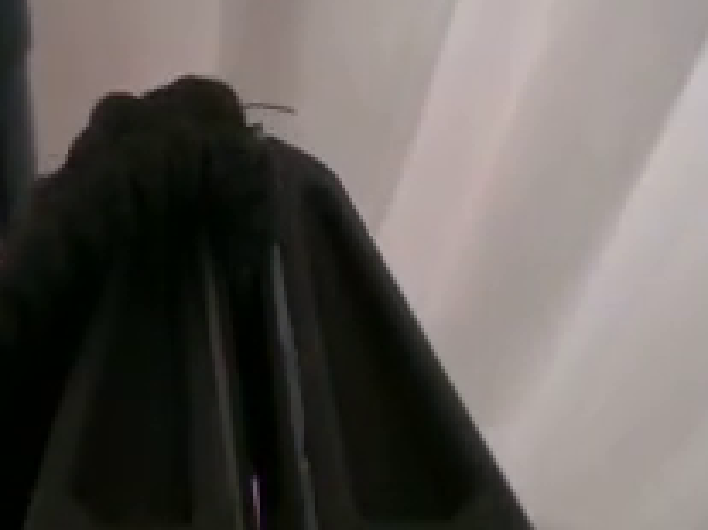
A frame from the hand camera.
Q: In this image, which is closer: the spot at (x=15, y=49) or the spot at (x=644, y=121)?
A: The spot at (x=15, y=49).
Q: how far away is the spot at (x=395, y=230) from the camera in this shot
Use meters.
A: ~0.782 m.
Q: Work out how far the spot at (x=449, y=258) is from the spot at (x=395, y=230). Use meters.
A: ~0.063 m.
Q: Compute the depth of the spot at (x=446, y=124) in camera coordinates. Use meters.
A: ~0.698 m.
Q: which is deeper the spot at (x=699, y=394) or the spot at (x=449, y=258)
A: The spot at (x=699, y=394).
